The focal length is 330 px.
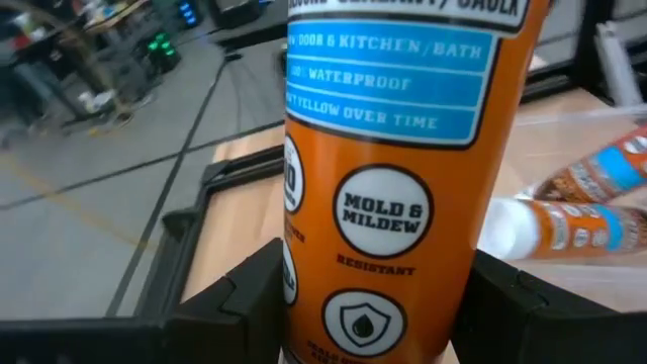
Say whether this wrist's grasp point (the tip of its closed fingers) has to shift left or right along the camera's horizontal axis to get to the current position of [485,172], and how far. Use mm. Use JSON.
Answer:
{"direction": "right", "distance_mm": 20}

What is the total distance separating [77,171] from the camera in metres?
3.083

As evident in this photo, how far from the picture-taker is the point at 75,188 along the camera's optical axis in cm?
285.4

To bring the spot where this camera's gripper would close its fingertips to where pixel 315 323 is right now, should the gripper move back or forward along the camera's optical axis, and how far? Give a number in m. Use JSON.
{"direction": "back", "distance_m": 0.037}

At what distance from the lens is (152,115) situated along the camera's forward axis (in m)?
3.508

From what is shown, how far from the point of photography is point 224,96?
3269mm

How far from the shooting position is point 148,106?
375.4cm

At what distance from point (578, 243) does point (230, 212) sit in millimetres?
516

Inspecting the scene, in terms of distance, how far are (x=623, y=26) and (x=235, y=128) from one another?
100.09 inches

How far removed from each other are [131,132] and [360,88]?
3894mm

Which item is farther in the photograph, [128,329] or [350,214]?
[350,214]

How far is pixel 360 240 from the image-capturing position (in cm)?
6.3

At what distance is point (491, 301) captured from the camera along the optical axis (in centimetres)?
6.7

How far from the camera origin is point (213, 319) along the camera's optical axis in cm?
5.5

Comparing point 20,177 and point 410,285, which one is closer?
point 410,285

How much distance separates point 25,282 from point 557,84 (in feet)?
9.556

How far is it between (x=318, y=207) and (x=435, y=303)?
0.106ft

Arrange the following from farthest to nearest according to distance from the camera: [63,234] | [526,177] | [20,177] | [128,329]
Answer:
[20,177] > [63,234] > [526,177] > [128,329]

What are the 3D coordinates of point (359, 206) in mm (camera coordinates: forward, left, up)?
(61, -6, -4)

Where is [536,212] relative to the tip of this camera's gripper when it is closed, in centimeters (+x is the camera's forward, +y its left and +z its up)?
(12.6, -14.2, -0.1)

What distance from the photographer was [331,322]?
0.070 meters

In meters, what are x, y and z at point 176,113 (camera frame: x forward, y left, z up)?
(3.342, 1.538, 0.738)

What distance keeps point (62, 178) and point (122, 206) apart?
1.233 m

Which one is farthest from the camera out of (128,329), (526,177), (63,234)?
(63,234)

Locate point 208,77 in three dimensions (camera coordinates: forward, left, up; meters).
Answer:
(3.818, 1.377, 1.269)

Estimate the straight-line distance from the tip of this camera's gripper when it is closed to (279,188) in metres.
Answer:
0.516

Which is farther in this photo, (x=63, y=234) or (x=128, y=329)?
(x=63, y=234)
